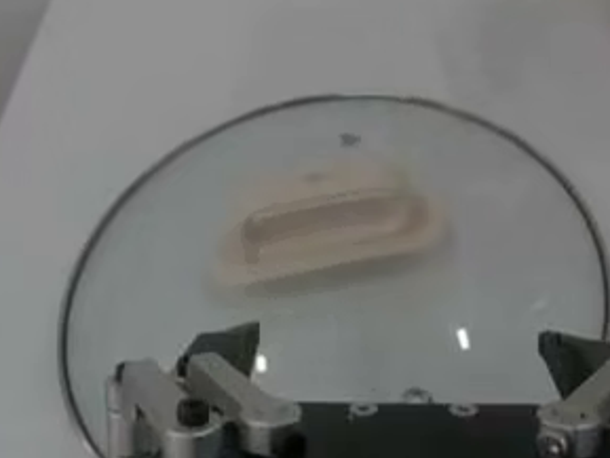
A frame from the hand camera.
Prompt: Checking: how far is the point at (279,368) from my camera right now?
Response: around 33.3 cm

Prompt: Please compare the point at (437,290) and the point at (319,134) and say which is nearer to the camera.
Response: the point at (437,290)

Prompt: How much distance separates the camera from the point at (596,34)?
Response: around 47.9 cm

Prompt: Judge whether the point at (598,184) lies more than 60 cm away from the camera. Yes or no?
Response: no

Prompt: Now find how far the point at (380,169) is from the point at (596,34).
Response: around 25.3 cm

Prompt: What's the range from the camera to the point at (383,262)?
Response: around 35.9 cm

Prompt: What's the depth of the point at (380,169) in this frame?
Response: around 33.5 cm

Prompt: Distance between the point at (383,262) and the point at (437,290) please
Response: around 3.2 cm

